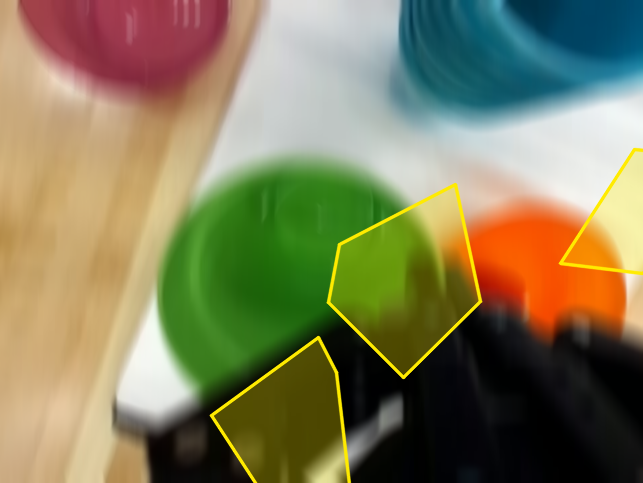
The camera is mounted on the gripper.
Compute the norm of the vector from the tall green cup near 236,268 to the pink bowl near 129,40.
Roughly 20.2 cm in a straight line.
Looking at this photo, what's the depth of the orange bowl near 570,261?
The depth is 31.7 cm.
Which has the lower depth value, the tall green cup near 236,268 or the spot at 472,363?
That's the spot at 472,363.
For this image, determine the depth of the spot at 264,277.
It's 22.9 cm away.
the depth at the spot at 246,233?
Estimated at 22.6 cm.
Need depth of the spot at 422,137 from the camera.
Approximately 32.9 cm.
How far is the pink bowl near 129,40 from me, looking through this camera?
Estimated at 32.9 cm.
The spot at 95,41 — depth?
33.0 cm or so.
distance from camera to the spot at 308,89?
32.4 cm, roughly.
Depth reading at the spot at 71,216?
It's roughly 35.1 cm from the lens.
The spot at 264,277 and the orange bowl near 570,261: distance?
Approximately 21.0 cm.
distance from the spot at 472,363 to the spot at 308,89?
I'd say 26.2 cm.
